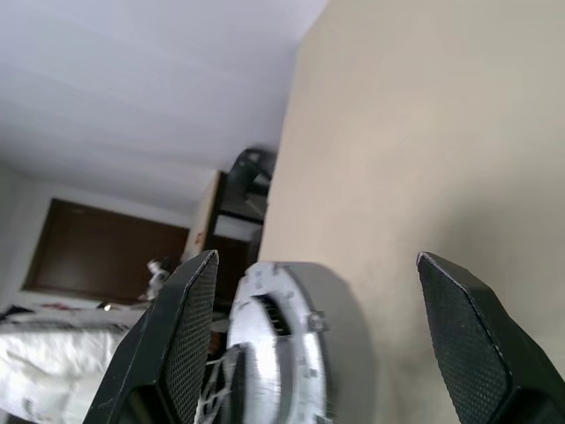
closest to cam between point (427, 308) and point (123, 360)? -> Point (123, 360)
Could you estimate how far point (187, 353) is from the camera? -> 7.4 cm
For this image, determine the depth of point (183, 302). -> 7.5 cm
Estimate the distance that separates point (507, 379) and point (427, 308). -> 3.6 cm
What's the camera depth reading for point (493, 382)? -> 6.6 cm
What's the range from the camera to point (507, 379)? -> 6.2 cm
Looking at this photo, what's the depth of point (493, 301)? -> 7.6 cm
